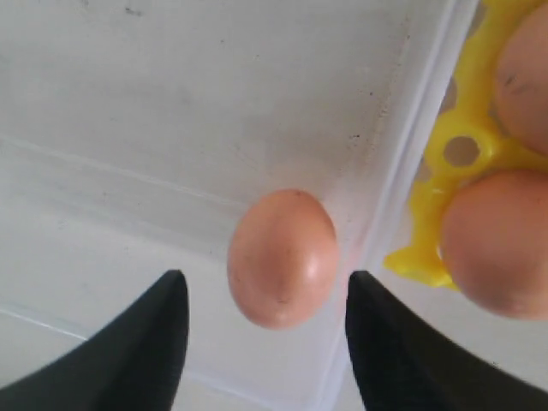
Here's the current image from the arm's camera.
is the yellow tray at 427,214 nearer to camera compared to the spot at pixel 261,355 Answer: yes
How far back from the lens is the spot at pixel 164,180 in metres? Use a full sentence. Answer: The spot at pixel 164,180 has a depth from the camera of 0.199 metres.
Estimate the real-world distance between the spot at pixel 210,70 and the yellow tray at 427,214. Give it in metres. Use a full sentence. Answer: The yellow tray at 427,214 lies at a distance from the spot at pixel 210,70 of about 0.103 metres.
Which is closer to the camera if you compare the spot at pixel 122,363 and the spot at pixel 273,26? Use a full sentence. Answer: Between the spot at pixel 122,363 and the spot at pixel 273,26, the one that comes first in depth is the spot at pixel 122,363.
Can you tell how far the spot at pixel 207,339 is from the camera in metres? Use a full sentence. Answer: The spot at pixel 207,339 has a depth from the camera of 0.225 metres.
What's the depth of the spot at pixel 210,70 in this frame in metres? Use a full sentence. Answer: Along the camera's viewing axis, the spot at pixel 210,70 is 0.176 metres out.
